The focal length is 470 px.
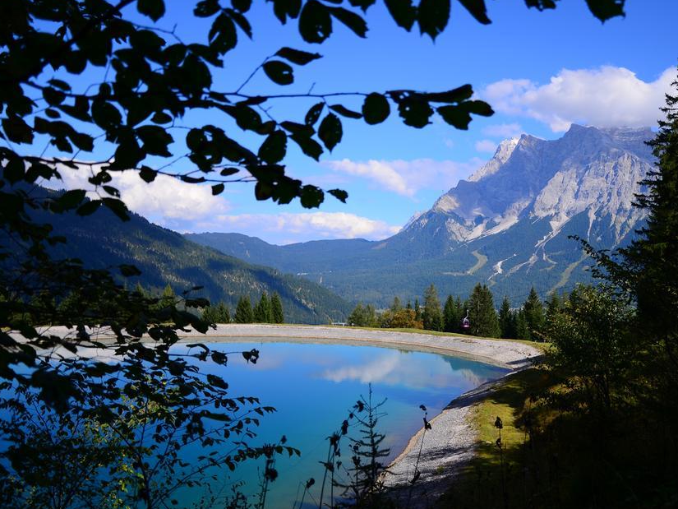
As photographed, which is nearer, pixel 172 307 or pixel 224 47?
pixel 224 47

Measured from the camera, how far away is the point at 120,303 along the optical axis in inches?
129

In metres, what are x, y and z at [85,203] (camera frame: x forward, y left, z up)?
(2.12, 1.10, 0.22)

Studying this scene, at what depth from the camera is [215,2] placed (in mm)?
1553

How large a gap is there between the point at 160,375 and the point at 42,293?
92 centimetres

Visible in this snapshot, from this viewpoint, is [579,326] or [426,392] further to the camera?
[426,392]

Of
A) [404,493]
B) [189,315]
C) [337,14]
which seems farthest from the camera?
[404,493]

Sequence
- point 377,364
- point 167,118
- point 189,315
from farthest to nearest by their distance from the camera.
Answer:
point 377,364
point 189,315
point 167,118

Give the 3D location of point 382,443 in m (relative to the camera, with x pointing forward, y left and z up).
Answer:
(19.62, -1.82, -7.81)

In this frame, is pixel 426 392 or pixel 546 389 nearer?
pixel 546 389

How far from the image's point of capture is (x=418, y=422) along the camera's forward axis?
82.5ft

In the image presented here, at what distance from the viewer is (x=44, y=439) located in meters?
4.93

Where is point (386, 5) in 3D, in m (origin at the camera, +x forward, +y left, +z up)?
(1.36, -0.14, 0.73)

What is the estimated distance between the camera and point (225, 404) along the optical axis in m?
3.91

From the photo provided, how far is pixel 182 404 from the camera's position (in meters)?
3.32

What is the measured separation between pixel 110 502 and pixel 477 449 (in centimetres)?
1325

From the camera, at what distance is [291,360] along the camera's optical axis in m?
49.3

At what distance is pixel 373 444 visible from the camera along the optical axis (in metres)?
3.61

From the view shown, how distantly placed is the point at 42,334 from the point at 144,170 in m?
1.36

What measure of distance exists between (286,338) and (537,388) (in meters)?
49.9

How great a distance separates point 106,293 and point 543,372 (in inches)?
1088

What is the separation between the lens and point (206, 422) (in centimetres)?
2018

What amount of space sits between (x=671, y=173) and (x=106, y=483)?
26014 mm
